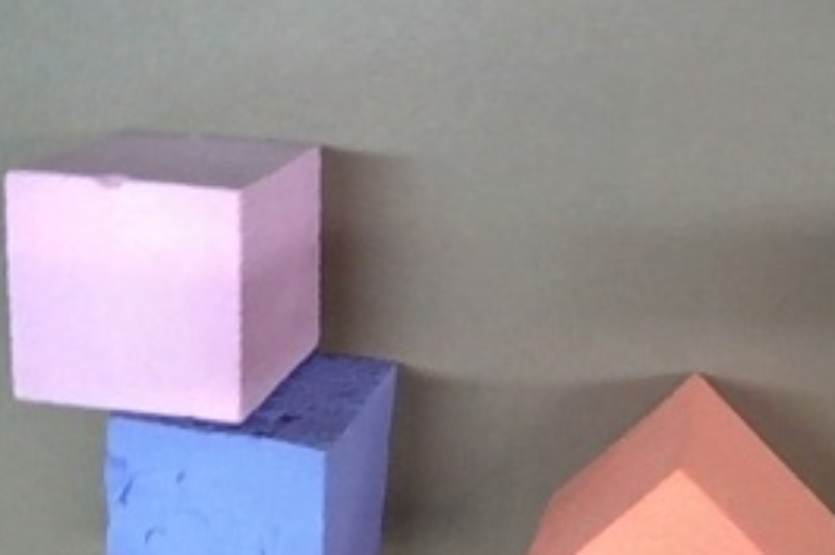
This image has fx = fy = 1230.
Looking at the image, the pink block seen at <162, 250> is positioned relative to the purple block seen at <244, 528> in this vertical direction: up.
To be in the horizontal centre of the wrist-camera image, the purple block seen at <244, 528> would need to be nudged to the right.
